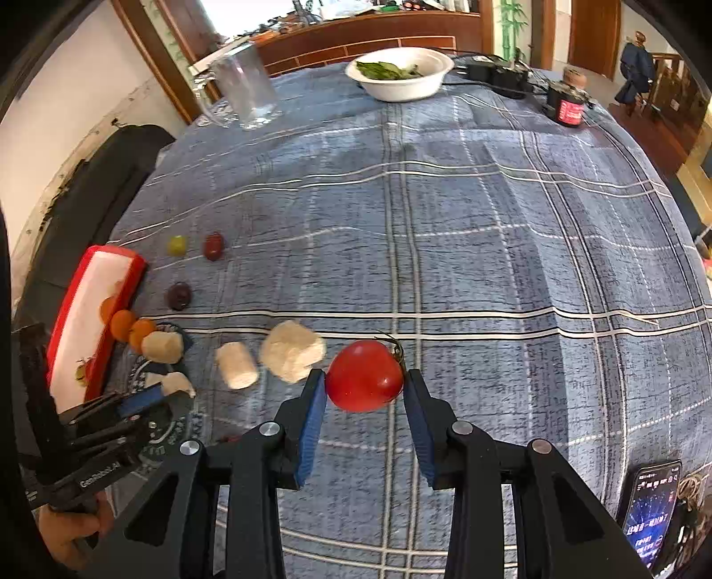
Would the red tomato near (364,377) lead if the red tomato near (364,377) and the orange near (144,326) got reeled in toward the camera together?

Yes.

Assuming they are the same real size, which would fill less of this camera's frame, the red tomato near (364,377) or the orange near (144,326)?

The orange.

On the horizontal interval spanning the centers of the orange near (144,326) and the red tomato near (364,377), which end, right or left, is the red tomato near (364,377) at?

Right.

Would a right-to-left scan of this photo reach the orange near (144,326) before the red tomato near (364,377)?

No.

